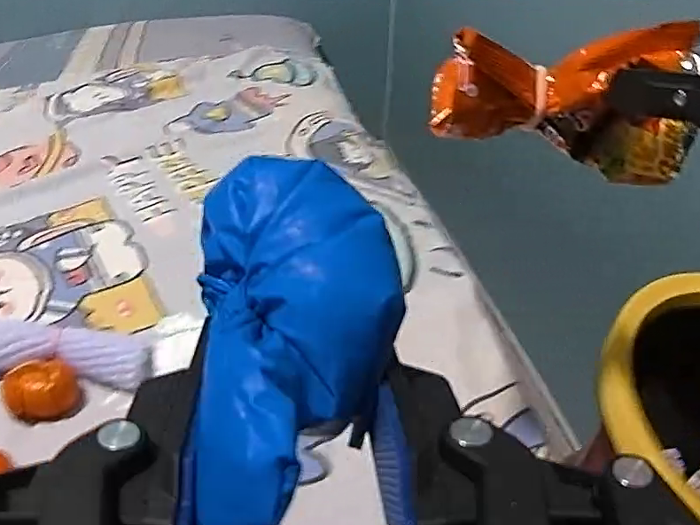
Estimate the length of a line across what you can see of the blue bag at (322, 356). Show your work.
Actual size ≈ 3.4 cm
Endpoints: (201, 346), (391, 362)
Apparent size = √((391 − 201)² + (362 − 346)²) = 191 px
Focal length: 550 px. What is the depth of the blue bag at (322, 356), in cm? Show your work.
Depth = focal length × actual size / apparent size = 550 × 3.4 / 191 = 9.8 cm
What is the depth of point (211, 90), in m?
0.942
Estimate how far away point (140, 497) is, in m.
0.066
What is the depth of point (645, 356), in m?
0.359
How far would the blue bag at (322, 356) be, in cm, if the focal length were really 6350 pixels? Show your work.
Depth = focal length × actual size / apparent size = 6350 × 3.4 / 191 = 113.0 cm
